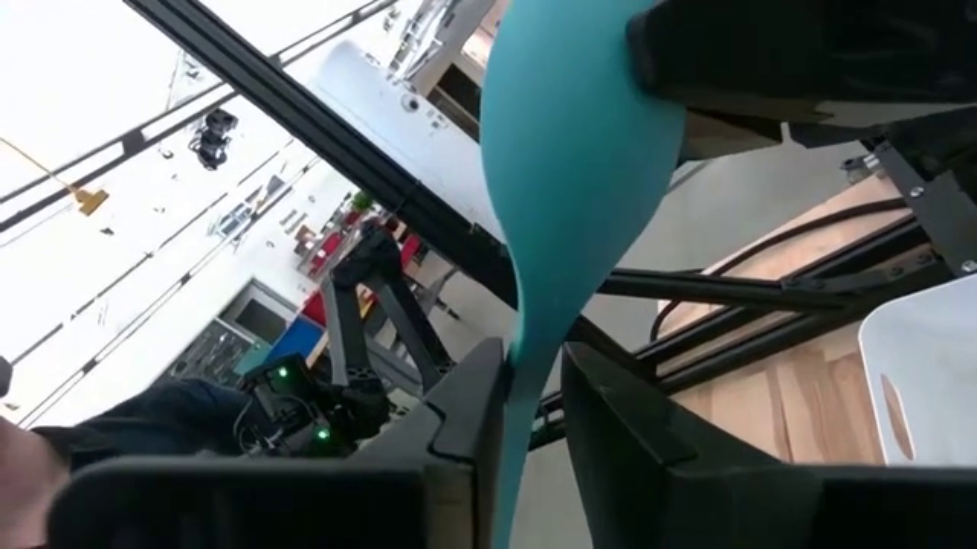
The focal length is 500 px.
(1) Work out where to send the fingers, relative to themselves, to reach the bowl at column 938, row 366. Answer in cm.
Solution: right 28.5 cm, down 11.3 cm, forward 18.6 cm
